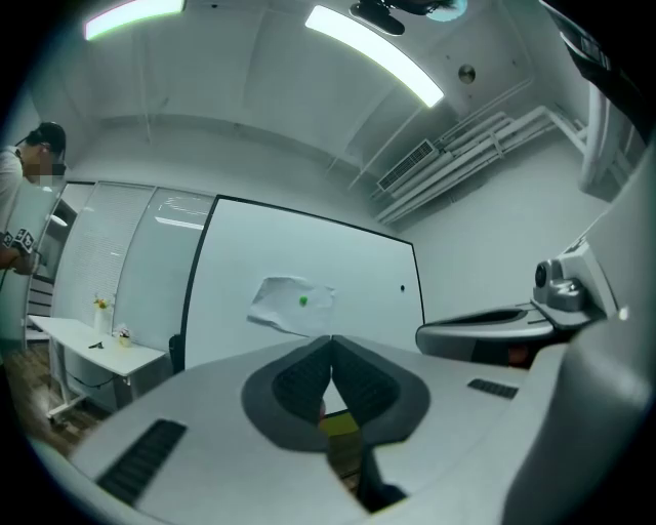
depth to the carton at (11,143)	Can't see any carton
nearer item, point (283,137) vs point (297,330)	Point (297,330)
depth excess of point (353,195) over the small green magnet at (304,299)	1.70m
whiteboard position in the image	(358,276)
